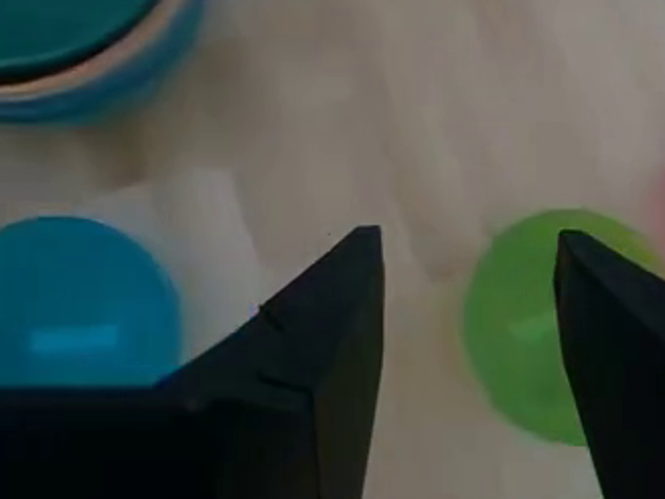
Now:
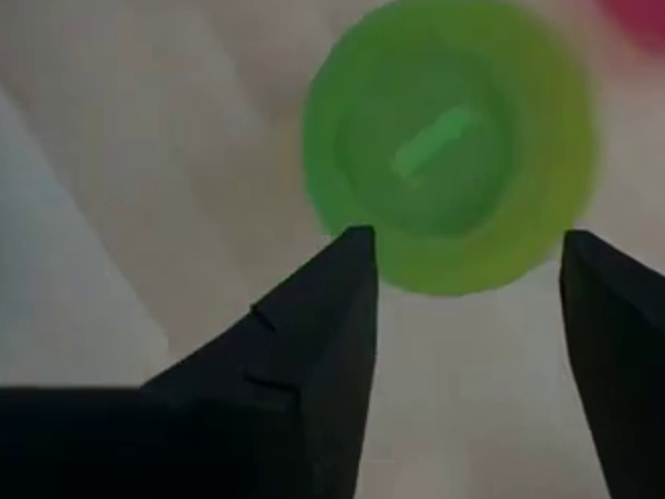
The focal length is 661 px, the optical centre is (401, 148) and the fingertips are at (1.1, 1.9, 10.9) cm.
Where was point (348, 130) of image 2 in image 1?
[484, 302]
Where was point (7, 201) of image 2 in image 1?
[226, 305]
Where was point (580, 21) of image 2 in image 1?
out of view
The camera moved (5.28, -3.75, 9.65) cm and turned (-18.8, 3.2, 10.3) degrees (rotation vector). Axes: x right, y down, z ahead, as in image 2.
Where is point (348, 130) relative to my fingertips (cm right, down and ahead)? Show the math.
In image 1: (484, 302)
Lens distortion: small
With the camera's turn undone = (484, 302) rotated by (18.8, -3.2, -10.3) degrees = (452, 69)
Disparity in x = 452 - 348 = 104 px
Pixels from centre = 452 - 401 = 51 px
Depth = (focal length * move right - pixels from centre * move ahead) / disparity = (661 * 5.28 - 51 * 9.65) / 104 = (3490.08 - 492.15) / 104 = 2997.93 / 104 = 28.8 cm
Right of the camera = (x - centre x) * depth / focal length = (348 - 401) * 28.8 / 661 = -2.3 cm
Down from the camera = (y - centre y) * depth / focal length = (130 - 148) * 28.8 / 661 = -0.8 cm
From the fingertips = (right, down, depth) - fingertips = (-2.3, -0.8, 28.8) - (1.1, 1.9, 10.9) = (-3.4, -2.7, 17.9) cm
Would the fingertips close on that exact spot? no
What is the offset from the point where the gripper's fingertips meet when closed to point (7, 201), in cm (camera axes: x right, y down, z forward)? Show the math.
In image 1: (226, 305)
Lens distortion: small
With the camera's turn undone = (226, 305) rotated by (18.8, -3.2, -10.3) degrees = (203, 118)
Disparity in x = 203 - 7 = 196 px
Pixels from centre = 203 - 401 = -198 px
Depth = (focal length * move right - pixels from centre * move ahead) / disparity = (661 * 5.28 - (-198) * 9.65) / 196 = (3490.08 - (-1910.7)) / 196 = 5400.78 / 196 = 27.6 cm
Right of the camera ~ -16.7 cm
Down from the camera ~ 2.3 cm
From the fingertips = (right, down, depth) - fingertips = (-16.7, 2.3, 27.6) - (1.1, 1.9, 10.9) = (-17.8, 0.4, 16.7) cm
Would the fingertips close on that exact spot? no
